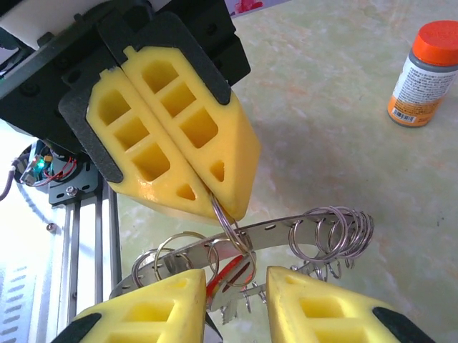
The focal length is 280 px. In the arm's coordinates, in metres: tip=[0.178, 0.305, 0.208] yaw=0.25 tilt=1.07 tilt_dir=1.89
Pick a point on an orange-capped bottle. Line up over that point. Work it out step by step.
Orange-capped bottle: pixel (430, 71)
Going straight down, the gripper lands at: (266, 338)
Error right in the picture ≈ 0.192 m
Error up in the picture ≈ 0.221 m
Picture right, in the arm's axes = (cos(yaw), sin(yaw)) = (cos(0.25), sin(0.25)) = (0.969, 0.247)
Picture up, in the arm's axes = (-sin(yaw), cos(yaw)) = (-0.247, 0.969)
Move = error right · picture right + error up · picture up = 0.192 · (0.969, 0.247) + 0.221 · (-0.247, 0.969) = (0.131, 0.262) m
New position = tip + move = (0.178, 0.305) + (0.131, 0.262) = (0.309, 0.567) m
Distance to move = √(0.131² + 0.262²) = 0.293 m
Lined up before the move (within 0.02 m)? 0.293 ≥ 0.02, so no
